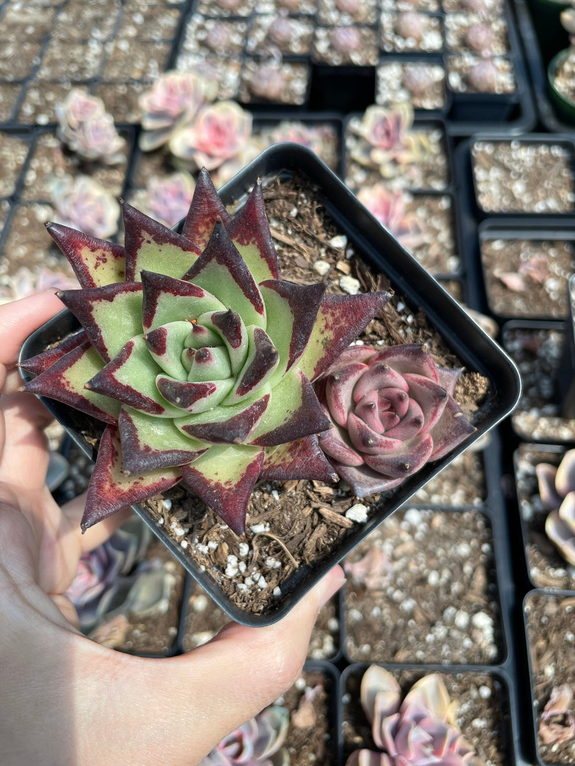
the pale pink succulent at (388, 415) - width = 38 millimeters
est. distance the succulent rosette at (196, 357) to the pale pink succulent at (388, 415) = 54 millimeters
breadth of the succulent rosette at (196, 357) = 86 millimeters
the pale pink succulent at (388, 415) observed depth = 191 millimeters
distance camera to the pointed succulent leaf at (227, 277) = 176 millimeters
